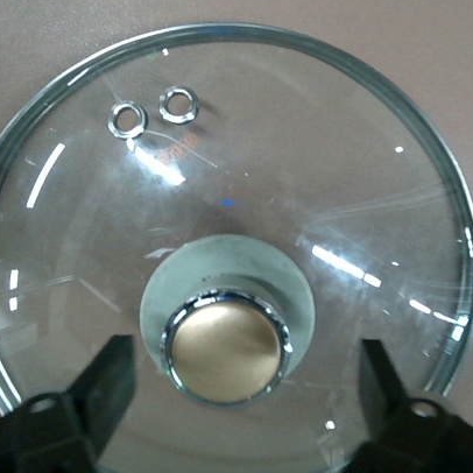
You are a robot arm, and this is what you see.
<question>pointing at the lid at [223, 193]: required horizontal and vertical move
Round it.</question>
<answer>Left: 1 centimetre / up: 6 centimetres.</answer>
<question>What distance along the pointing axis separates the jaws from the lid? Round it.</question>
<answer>Approx. 5 centimetres.</answer>
